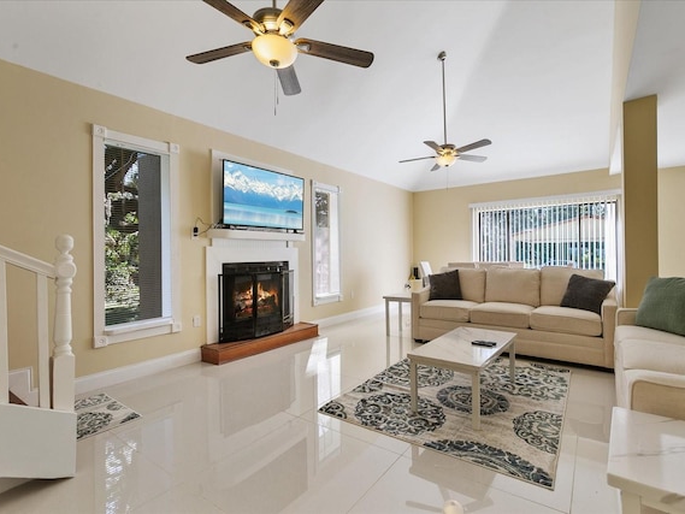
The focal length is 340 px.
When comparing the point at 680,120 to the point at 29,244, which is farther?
the point at 680,120

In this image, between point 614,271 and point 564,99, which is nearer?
point 564,99

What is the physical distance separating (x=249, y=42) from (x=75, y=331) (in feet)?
8.95

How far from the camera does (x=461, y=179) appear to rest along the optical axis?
713 centimetres

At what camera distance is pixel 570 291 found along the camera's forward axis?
3.66 m

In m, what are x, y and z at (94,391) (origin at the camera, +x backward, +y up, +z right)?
(-3.00, -1.14, -2.09)

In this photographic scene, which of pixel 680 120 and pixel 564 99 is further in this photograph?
pixel 564 99

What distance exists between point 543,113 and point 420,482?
5.55 m

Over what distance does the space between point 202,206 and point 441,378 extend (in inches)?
121

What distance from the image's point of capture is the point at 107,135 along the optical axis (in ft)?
10.5

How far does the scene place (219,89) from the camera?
3.65 m

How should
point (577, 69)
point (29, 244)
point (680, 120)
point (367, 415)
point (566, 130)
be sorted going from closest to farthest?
point (367, 415), point (29, 244), point (680, 120), point (577, 69), point (566, 130)

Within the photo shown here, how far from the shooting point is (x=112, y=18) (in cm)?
276

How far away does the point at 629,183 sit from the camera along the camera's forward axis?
320 cm

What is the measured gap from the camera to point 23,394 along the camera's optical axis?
270cm

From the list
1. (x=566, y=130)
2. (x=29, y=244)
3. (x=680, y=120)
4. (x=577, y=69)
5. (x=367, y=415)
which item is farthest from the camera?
(x=566, y=130)

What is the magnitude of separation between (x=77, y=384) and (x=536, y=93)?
6380mm

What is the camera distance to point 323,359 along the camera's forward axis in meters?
3.73

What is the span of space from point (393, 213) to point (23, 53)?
5.71 metres

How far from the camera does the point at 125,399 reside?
2.82 m

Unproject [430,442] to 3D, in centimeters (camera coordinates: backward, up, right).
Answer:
(-203, -111, 53)

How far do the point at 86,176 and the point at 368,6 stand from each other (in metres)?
3.09

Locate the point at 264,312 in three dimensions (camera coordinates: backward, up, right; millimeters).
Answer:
(-4326, -691, -967)
